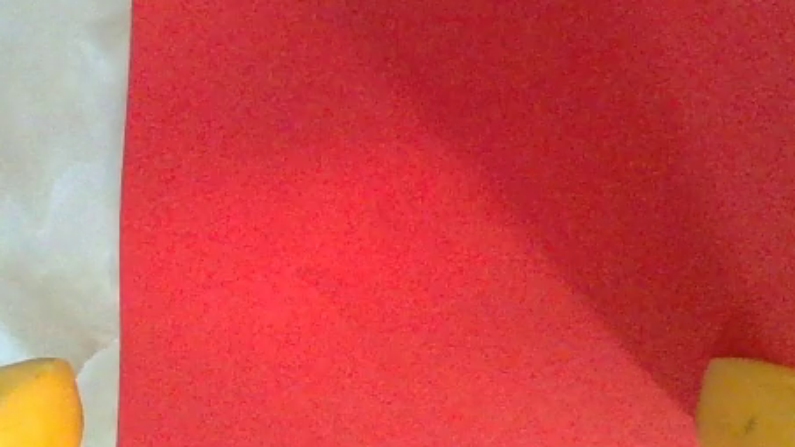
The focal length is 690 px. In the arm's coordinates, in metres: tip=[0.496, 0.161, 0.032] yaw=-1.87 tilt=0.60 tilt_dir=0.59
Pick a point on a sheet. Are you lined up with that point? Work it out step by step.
Sheet: at (529, 58)
Going straight down, the gripper lands at: (447, 344)
Error right in the image ≈ 0.013 m
Error up in the image ≈ 0.046 m
Image right, in the arm's axes = (cos(yaw), sin(yaw)) = (cos(-1.87), sin(-1.87)) = (-0.295, -0.956)
Image up, in the arm's axes = (-sin(yaw), cos(yaw)) = (0.956, -0.295)
Move = error right × image right + error up × image up = 0.013 × (-0.295, -0.956) + 0.046 × (0.956, -0.295) = (0.040, -0.026) m
New position = tip + move = (0.496, 0.161) + (0.040, -0.026) = (0.536, 0.135) m
Distance to move = √(0.040² + (-0.026)²) = 0.048 m
Lined up (within 0.02 m)? 0.048 ≥ 0.02, so no
